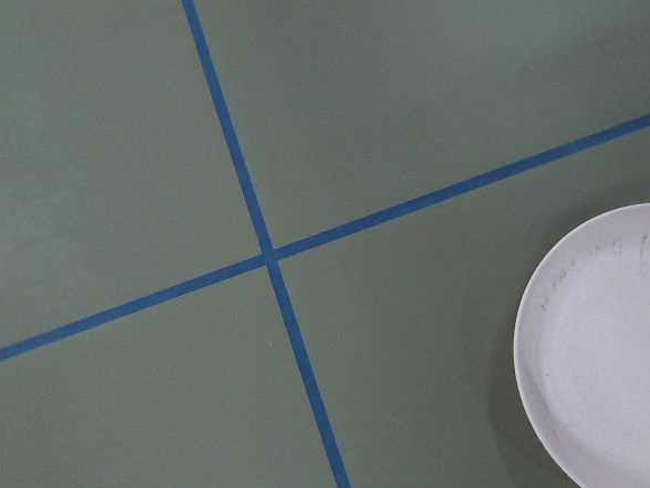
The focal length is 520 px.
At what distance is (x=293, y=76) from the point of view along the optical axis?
48.7 cm

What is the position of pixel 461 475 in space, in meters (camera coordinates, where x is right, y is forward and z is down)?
(0.105, 0.395, 0.178)

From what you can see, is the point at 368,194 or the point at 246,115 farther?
the point at 246,115

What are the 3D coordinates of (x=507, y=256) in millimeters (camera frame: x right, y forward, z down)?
(152, 429, 10)

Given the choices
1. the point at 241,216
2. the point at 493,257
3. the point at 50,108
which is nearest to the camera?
the point at 493,257

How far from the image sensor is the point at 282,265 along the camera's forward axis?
0.445 meters

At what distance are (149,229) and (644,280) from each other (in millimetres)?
412

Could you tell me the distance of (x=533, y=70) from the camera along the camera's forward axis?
18.30 inches

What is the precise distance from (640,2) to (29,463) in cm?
66.9

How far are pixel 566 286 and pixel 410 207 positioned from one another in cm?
13.9

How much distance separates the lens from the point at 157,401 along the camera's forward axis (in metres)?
0.432

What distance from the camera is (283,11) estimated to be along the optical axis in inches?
19.81

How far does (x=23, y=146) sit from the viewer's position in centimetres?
49.9

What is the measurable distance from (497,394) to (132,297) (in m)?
0.316

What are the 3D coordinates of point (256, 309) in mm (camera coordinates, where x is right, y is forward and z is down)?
(-57, 438, 56)

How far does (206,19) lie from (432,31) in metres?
0.216

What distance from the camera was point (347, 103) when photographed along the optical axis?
47.5 centimetres

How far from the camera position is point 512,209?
43.7 cm

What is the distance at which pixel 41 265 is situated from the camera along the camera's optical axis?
18.50 inches

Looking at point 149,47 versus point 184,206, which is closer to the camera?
point 184,206

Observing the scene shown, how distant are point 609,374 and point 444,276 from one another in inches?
5.64

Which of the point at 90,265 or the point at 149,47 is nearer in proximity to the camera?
the point at 90,265

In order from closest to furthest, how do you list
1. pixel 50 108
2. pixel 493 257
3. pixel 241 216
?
1. pixel 493 257
2. pixel 241 216
3. pixel 50 108
